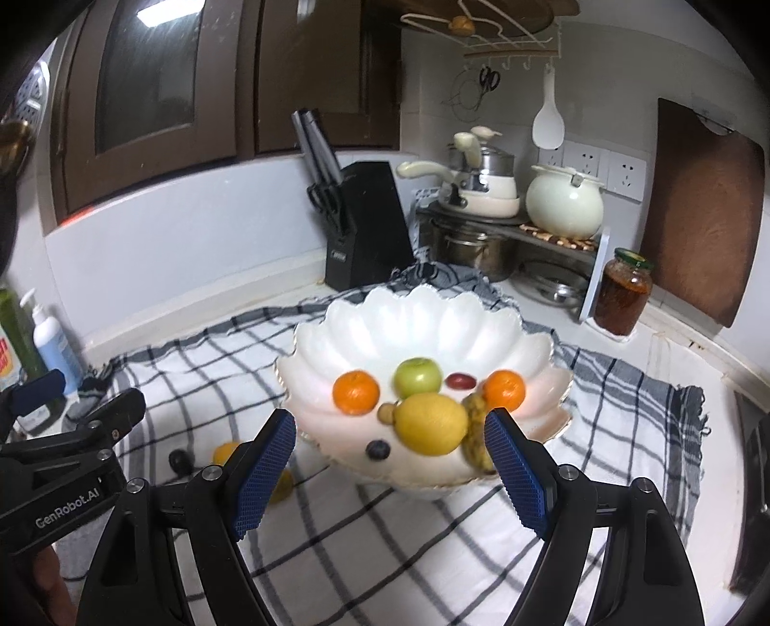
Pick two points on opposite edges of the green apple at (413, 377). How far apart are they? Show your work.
Actual size ≈ 4.9 cm
Endpoints: (392, 382), (441, 371)
Size in pixels = √((441 − 392)² + (382 − 371)²) = 50 px
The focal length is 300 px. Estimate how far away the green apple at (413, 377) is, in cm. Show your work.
Distance from the camera = focal length × actual size ÷ size in pixels = 300 × 4.9 ÷ 50 = 29.4 cm
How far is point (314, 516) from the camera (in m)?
0.204
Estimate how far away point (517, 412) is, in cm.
28.1
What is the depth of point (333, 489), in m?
0.227
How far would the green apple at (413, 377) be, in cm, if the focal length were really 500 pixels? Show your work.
Distance from the camera = focal length × actual size ÷ size in pixels = 500 × 4.9 ÷ 50 = 49.0 cm
